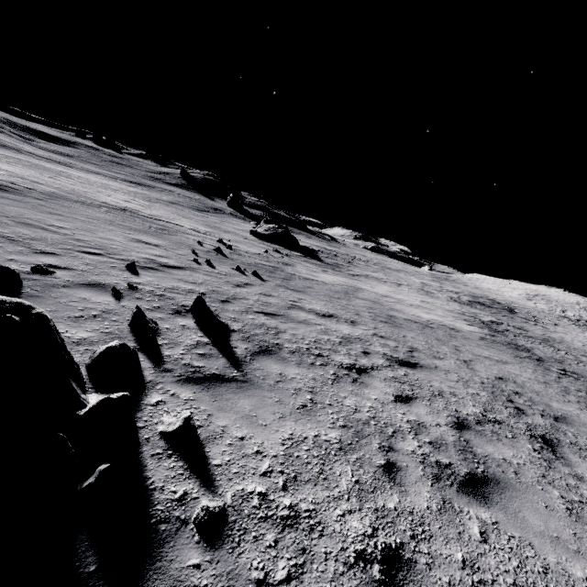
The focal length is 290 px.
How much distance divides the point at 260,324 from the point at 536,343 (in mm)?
20714

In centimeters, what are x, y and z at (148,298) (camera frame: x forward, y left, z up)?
(675, 334, -12)

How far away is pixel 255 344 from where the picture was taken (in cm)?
627

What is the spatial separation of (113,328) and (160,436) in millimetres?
2624

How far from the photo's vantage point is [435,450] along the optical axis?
15.3 feet

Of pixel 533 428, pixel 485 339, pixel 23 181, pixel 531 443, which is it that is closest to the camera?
pixel 531 443

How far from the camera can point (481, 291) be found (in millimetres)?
57438

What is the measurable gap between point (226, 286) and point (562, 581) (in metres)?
8.99

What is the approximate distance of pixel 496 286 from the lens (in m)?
71.7

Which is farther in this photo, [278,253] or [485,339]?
[278,253]

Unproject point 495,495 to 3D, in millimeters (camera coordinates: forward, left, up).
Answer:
(4086, -2815, -2815)

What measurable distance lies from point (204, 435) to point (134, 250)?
8.80 metres

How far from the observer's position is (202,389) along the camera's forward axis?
4262 mm

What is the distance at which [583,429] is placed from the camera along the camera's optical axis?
7594 millimetres

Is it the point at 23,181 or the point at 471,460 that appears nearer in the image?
the point at 471,460

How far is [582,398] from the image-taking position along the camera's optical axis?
1040 cm

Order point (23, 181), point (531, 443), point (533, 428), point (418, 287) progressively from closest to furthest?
point (531, 443), point (533, 428), point (23, 181), point (418, 287)

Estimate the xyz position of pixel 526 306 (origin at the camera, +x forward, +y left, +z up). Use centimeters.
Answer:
(5044, -4011, -229)

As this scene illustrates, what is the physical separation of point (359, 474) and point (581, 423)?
8335mm

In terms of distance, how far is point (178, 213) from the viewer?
29688 mm

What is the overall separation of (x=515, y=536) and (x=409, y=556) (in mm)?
1709

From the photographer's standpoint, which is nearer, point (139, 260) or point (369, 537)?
point (369, 537)

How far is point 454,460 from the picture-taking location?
4555 millimetres
